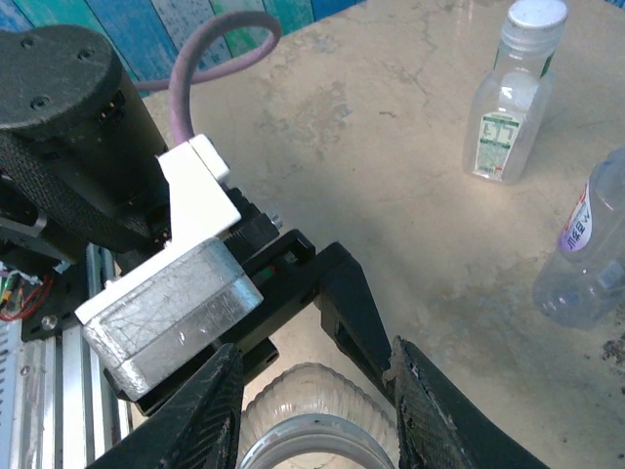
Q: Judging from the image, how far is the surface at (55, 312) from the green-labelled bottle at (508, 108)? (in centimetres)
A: 48.3 cm
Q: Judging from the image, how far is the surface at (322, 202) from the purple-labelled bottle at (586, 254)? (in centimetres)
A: 25.3 cm
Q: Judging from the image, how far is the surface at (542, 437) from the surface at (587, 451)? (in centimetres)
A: 2.7 cm
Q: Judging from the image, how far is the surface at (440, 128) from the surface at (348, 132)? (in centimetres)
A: 10.9 cm
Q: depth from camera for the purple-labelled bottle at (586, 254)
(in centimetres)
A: 22.5 cm
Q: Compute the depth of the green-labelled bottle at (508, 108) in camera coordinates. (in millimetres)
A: 316 mm
